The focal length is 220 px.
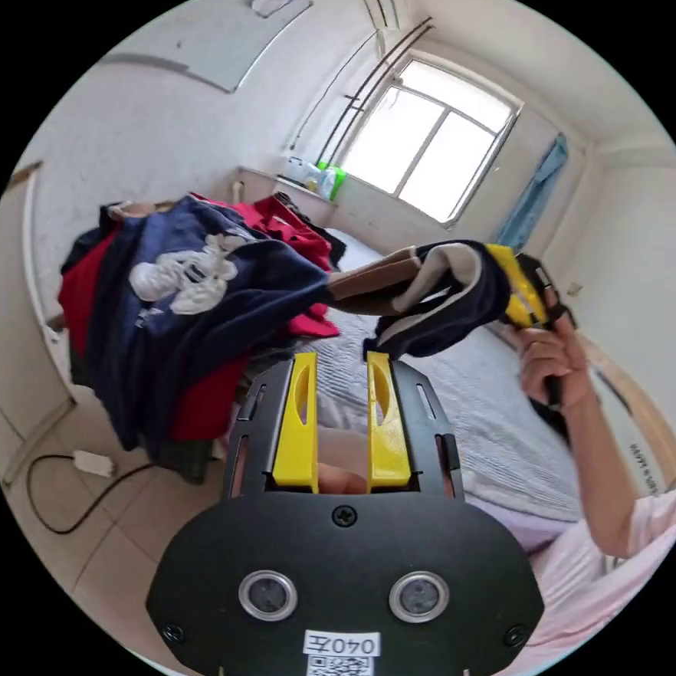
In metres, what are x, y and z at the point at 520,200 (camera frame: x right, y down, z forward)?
(1.811, -1.428, 1.420)

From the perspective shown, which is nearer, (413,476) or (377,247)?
(413,476)

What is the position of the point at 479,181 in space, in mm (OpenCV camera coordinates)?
(1381, -1593, 1526)

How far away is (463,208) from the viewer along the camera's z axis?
1.709m

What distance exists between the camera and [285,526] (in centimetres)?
4.1

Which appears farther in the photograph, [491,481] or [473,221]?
[473,221]

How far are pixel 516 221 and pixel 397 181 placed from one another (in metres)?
1.343

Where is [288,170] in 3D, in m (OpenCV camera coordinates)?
(-0.414, -1.343, 1.415)

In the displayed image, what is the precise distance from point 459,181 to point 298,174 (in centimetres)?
165.8

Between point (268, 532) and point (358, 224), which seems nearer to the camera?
point (268, 532)

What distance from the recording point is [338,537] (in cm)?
3.9

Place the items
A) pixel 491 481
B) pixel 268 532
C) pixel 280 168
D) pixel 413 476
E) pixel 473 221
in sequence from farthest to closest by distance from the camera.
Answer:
pixel 473 221
pixel 280 168
pixel 491 481
pixel 413 476
pixel 268 532

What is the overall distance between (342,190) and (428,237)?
41.16 inches

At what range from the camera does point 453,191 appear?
1783 mm

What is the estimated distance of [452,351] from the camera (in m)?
0.668

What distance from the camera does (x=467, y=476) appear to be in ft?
0.824

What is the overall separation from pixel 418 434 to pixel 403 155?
281.1cm

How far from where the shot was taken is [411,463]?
2.46 inches

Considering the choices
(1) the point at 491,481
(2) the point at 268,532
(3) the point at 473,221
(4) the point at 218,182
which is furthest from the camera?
(3) the point at 473,221

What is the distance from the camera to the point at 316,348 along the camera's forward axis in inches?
13.61

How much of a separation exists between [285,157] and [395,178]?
126.4 centimetres

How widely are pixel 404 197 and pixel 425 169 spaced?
423 mm

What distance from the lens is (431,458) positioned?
0.063m
